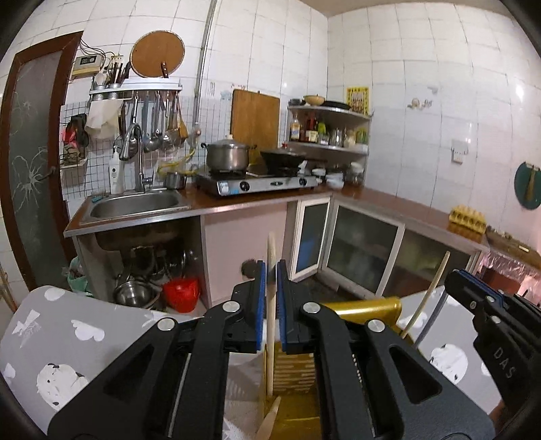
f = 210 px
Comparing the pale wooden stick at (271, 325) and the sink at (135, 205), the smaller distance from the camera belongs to the pale wooden stick.
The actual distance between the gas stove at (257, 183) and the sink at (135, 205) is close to 64 cm.
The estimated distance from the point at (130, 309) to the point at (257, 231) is 91 cm.
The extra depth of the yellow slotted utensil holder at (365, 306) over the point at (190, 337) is 10 cm.
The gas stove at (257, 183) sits 110 cm from the camera.
